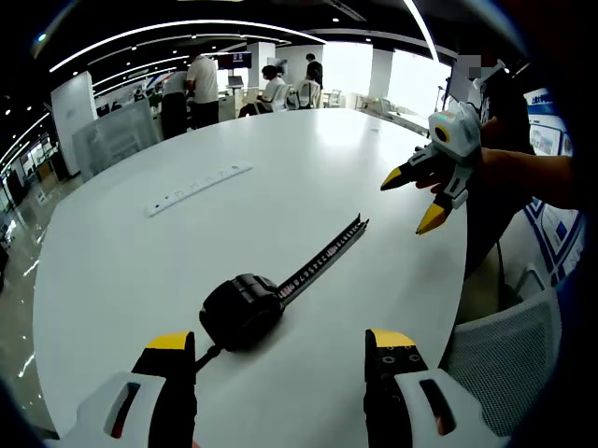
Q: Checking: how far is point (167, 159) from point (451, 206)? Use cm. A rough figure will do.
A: As the crow flies, point (167, 159) to point (451, 206) is 77 cm.
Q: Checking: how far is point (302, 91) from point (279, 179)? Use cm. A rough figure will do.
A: As the crow flies, point (302, 91) to point (279, 179) is 325 cm.
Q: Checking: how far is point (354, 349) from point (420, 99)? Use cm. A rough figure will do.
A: As the crow flies, point (354, 349) to point (420, 99) is 468 cm.
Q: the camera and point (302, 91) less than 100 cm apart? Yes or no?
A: no
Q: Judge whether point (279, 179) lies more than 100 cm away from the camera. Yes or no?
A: no
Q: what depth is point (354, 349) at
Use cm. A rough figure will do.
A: From where the picture was taken, point (354, 349) is about 20 cm away.
